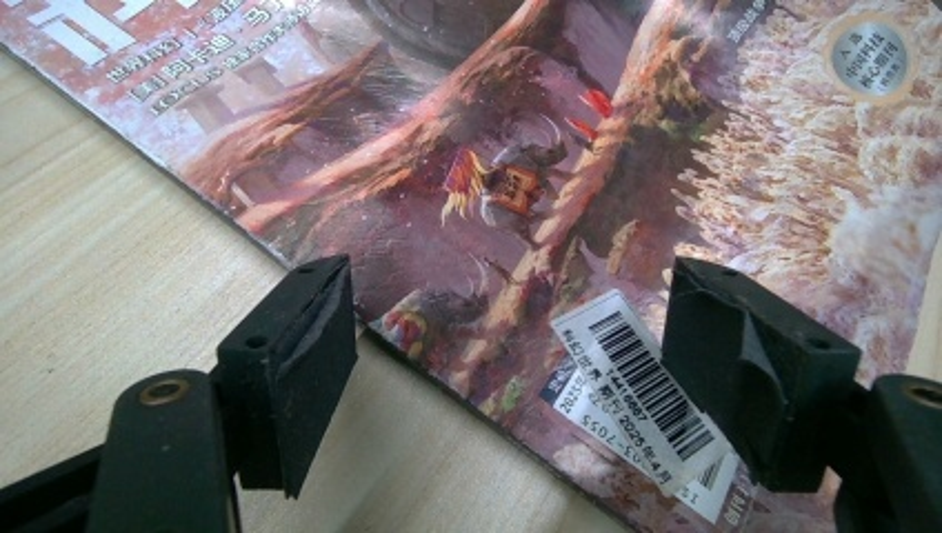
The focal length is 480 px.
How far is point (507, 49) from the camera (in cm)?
14.5
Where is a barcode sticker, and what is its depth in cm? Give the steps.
Pixel: (678, 443)
Edge pixels: (580, 307), (698, 473)
Apparent size = sqrt((698 - 580)**2 + (473 - 307)**2) = 204 px
True size ~ 4.0 cm
Distance = focal length * true size / apparent size = 480 * 4.0 / 204 = 9.4 cm
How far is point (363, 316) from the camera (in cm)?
10.4
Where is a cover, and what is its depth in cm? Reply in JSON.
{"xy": [512, 147], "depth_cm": 12.8}
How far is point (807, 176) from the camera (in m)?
0.135
